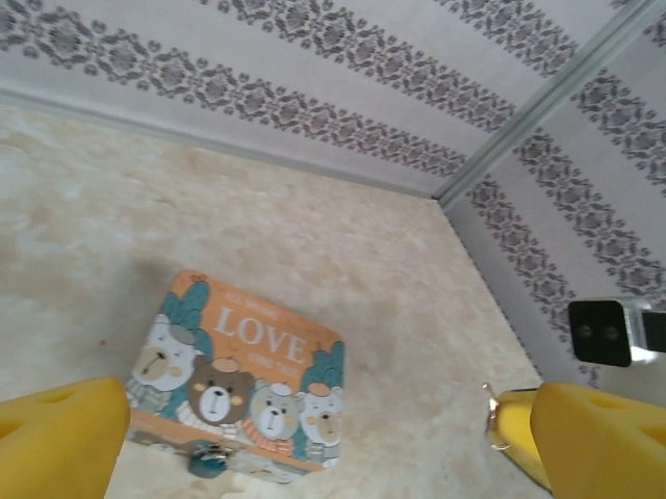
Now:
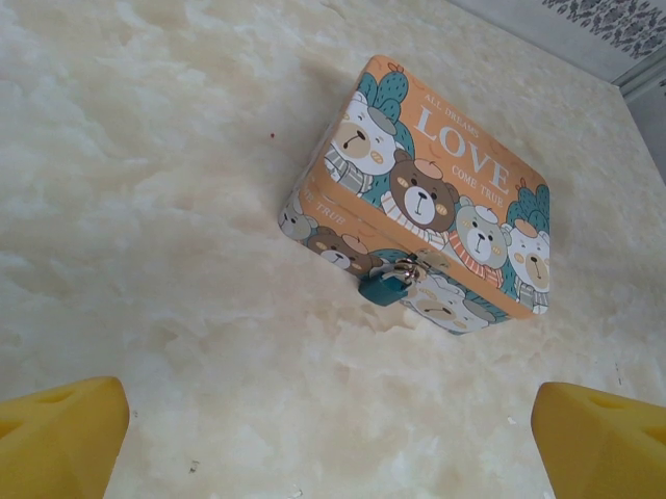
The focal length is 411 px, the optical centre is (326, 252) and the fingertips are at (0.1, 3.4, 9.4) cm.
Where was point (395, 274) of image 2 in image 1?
[209, 457]
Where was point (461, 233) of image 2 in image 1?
[255, 416]
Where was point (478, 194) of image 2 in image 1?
[273, 373]
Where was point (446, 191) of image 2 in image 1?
[242, 381]
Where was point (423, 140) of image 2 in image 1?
[222, 339]
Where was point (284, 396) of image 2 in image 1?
out of view
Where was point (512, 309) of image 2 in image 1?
[308, 467]
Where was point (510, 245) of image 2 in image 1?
[303, 411]
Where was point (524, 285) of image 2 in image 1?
[315, 444]
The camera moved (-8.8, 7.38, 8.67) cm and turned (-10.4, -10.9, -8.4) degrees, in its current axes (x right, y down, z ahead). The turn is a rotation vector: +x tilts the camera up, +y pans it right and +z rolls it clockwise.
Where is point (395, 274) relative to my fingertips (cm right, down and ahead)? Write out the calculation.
Match in image 1: (209, 457)
Lens distortion: small
Without the rotation = (209, 457) rotated by (10.4, 10.9, 8.4) degrees = (274, 353)
Shift in x = 274 - 395 = -121 px
Pixels from centre = 274 - 326 = -52 px
Depth = (focal length * move right - pixels from centre * move ahead) / shift = (411 * (-8.8) - (-52) * 8.67) / (-121) = (-3616.8 - (-450.84)) / (-121) = -3165.96 / (-121) = 26.2 cm
Right of the camera = (x - centre x) * depth / focal length = (395 - 326) * 26.2 / 411 = 4.4 cm
Down from the camera = (y - centre y) * depth / focal length = (274 - 252) * 26.2 / 411 = 1.4 cm
From the fingertips = (right, down, depth) - fingertips = (4.4, 1.4, 26.2) - (0.1, 3.4, 9.4) = (4.3, -2.0, 16.8) cm
Would closing now pinch that exact spot? no
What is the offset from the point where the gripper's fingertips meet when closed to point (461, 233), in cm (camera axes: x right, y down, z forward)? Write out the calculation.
Match in image 1: (255, 416)
Lens distortion: small
Without the rotation = (255, 416) rotated by (10.4, 10.9, 8.4) degrees = (319, 327)
Shift in x = 319 - 461 = -142 px
Pixels from centre = 319 - 326 = -7 px
Depth = (focal length * move right - pixels from centre * move ahead) / shift = (411 * (-8.8) - (-7) * 8.67) / (-142) = (-3616.8 - (-60.69)) / (-142) = -3556.11 / (-142) = 25.0 cm
Right of the camera = (x - centre x) * depth / focal length = (461 - 326) * 25.0 / 411 = 8.2 cm
Down from the camera = (y - centre y) * depth / focal length = (233 - 252) * 25.0 / 411 = -1.2 cm
From the fingertips = (right, down, depth) - fingertips = (8.2, -1.2, 25.0) - (0.1, 3.4, 9.4) = (8.1, -4.6, 15.6) cm
Would closing now pinch that exact spot? no
